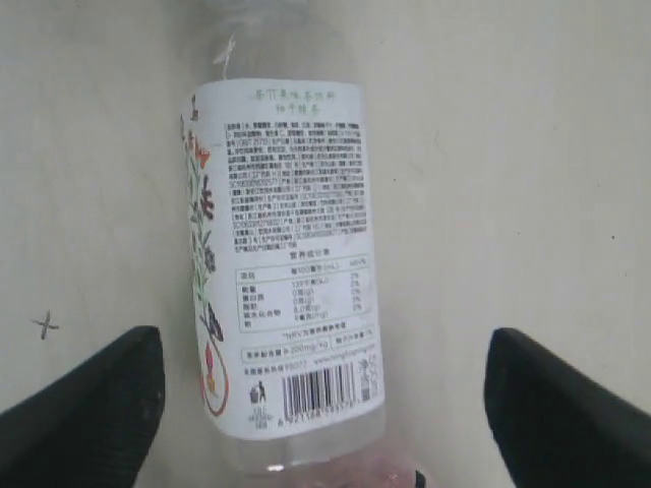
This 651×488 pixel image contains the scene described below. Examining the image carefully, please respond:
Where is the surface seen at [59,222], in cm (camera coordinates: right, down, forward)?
(-9.5, -0.1, 18.1)

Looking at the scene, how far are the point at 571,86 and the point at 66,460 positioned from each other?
308mm

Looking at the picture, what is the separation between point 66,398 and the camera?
8.4cm

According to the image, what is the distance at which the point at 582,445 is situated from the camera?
8.1cm

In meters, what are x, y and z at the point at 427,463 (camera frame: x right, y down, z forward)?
(0.052, 0.120, 0.254)

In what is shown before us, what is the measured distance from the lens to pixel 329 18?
22.8cm

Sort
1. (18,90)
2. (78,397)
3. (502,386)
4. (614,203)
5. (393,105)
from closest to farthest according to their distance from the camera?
(78,397), (502,386), (18,90), (393,105), (614,203)

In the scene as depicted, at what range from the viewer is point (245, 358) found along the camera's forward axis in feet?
0.49

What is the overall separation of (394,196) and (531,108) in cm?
10.4

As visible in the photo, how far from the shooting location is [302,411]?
6.10 inches

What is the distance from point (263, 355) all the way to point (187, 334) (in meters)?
0.06

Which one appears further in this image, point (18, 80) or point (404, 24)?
point (404, 24)

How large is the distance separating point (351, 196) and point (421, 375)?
12.7 centimetres

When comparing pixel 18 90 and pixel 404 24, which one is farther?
pixel 404 24

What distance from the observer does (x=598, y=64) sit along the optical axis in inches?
12.04

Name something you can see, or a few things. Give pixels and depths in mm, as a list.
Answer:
- white label (290, 265): 153 mm

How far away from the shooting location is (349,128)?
16.5cm

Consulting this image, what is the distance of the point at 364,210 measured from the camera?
170 millimetres
